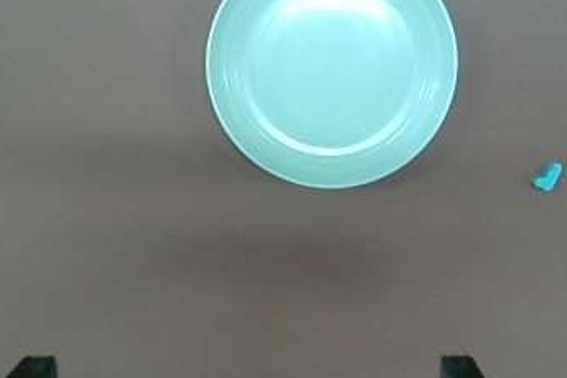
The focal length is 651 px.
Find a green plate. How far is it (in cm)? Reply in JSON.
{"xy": [332, 64], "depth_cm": 52.8}
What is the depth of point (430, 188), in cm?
54.7
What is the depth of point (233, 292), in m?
0.56
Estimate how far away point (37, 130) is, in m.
0.54
